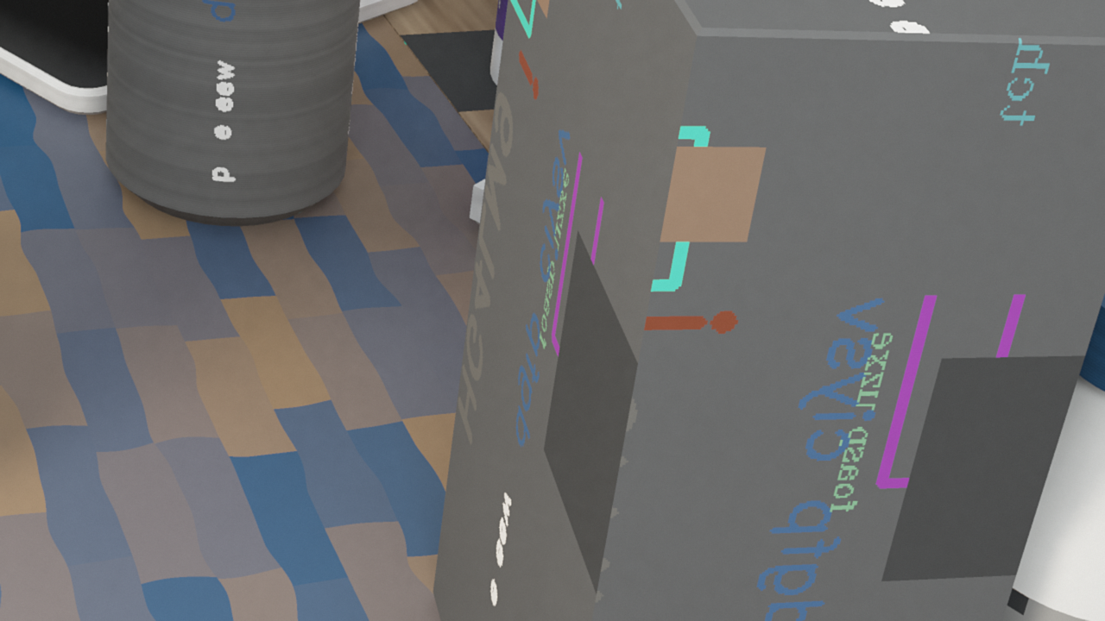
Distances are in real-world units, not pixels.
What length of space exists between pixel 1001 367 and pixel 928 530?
0.100 feet

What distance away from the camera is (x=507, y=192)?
368mm

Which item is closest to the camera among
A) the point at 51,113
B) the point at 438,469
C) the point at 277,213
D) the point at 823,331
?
the point at 823,331

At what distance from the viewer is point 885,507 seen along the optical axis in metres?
0.318

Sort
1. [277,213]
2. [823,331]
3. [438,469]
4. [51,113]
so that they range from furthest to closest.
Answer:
1. [51,113]
2. [277,213]
3. [438,469]
4. [823,331]

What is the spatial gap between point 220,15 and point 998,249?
0.267 meters

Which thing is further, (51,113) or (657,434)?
(51,113)

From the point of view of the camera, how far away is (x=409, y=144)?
60.3 cm

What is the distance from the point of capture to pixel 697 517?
311 mm

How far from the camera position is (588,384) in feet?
1.043

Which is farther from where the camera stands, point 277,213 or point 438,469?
point 277,213

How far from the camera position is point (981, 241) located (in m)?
0.295

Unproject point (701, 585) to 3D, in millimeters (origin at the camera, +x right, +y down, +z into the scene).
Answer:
(23, 42, 319)

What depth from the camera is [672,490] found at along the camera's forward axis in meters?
0.307

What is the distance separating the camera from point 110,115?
21.54 inches

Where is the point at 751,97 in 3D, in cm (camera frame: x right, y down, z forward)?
(2.6, -2.8, 27.3)

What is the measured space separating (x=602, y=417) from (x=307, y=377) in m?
0.197

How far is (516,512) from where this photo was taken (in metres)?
0.363

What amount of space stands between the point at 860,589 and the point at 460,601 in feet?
0.348

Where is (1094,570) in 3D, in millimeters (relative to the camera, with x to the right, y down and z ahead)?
(86, 41, 333)

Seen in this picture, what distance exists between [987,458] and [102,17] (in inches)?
15.12

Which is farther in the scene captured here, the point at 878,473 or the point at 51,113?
the point at 51,113

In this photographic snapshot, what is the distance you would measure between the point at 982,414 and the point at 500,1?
348mm
